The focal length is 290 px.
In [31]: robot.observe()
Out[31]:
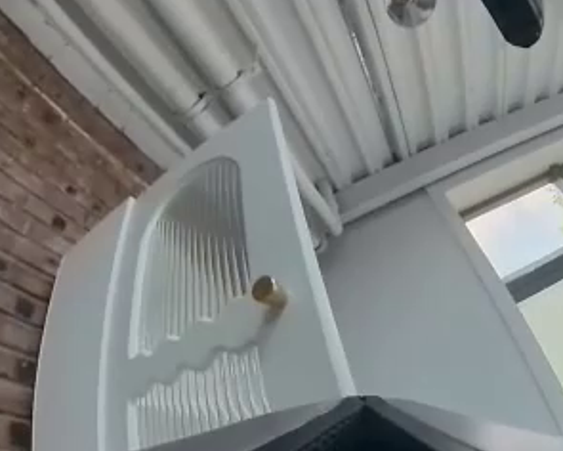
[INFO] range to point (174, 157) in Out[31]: 1.2 meters
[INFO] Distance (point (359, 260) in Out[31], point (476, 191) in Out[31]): 0.9 meters
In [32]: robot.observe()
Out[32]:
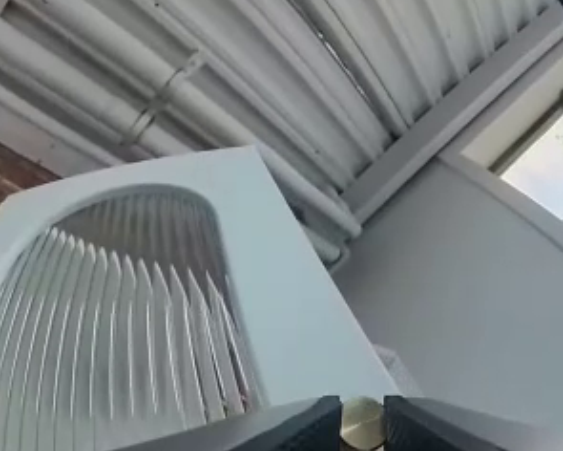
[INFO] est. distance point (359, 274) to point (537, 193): 1.1 meters
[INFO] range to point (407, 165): 1.4 meters
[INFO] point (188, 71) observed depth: 0.8 meters
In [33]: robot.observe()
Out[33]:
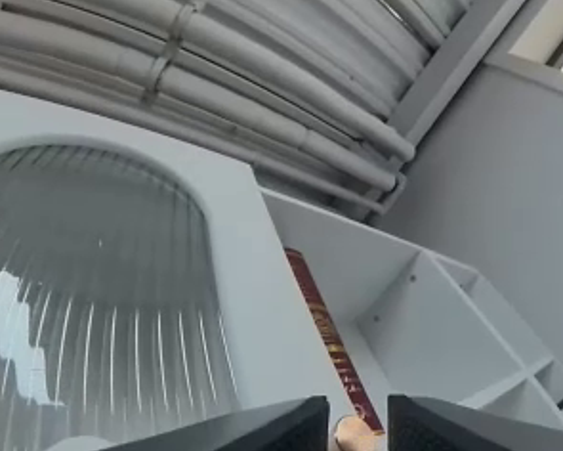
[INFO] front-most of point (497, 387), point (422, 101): point (497, 387)
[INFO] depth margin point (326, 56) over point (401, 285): 0.7 meters
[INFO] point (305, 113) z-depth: 1.3 meters
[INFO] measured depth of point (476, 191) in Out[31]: 1.6 meters
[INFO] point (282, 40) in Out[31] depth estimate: 1.2 meters
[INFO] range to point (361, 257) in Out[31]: 1.7 meters
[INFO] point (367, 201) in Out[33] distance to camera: 1.2 meters
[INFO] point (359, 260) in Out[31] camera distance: 1.7 meters
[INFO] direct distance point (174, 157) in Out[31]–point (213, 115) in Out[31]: 0.3 meters
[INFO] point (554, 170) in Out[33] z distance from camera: 0.8 meters
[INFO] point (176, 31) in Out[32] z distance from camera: 1.0 meters
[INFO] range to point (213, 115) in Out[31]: 1.1 meters
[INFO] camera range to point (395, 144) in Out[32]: 1.5 meters
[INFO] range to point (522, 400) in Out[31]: 0.8 meters
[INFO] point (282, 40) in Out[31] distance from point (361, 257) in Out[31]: 1.2 meters
